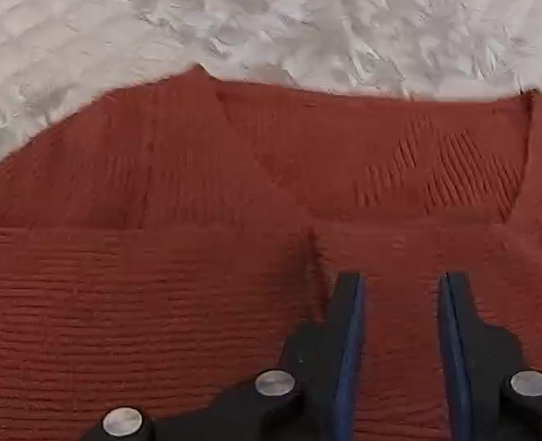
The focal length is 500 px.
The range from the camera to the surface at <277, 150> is 21.3 cm.
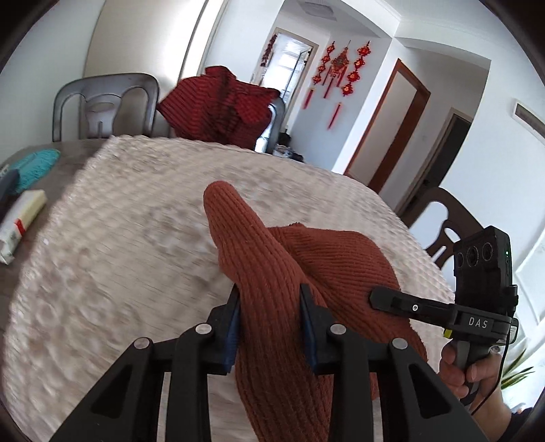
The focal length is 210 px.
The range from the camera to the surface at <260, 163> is 49.9 cm.
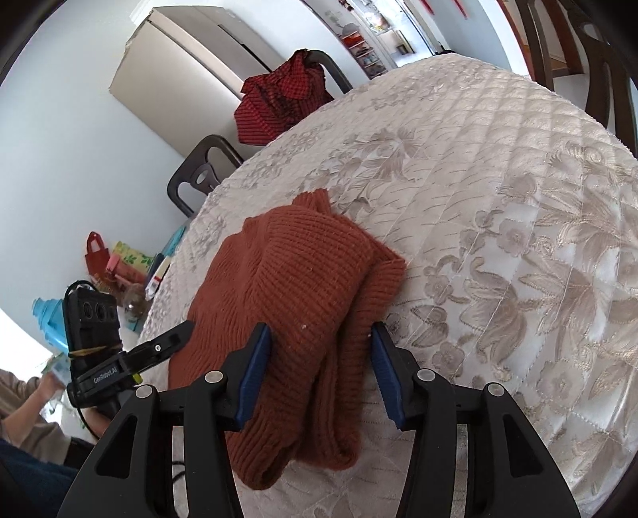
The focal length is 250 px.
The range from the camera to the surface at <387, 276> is 12.4 cm.
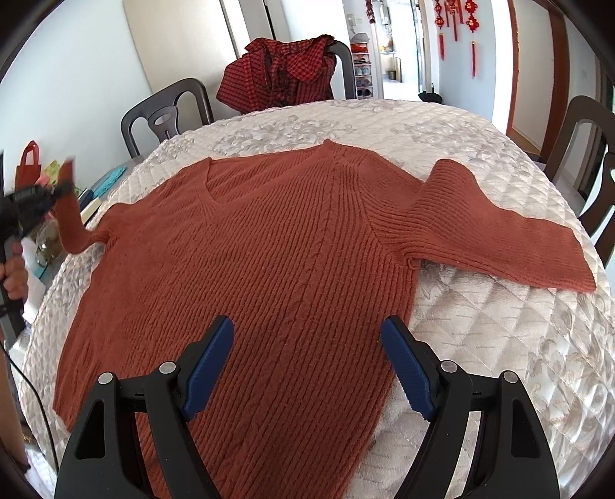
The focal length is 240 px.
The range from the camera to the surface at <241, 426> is 9.8 cm.
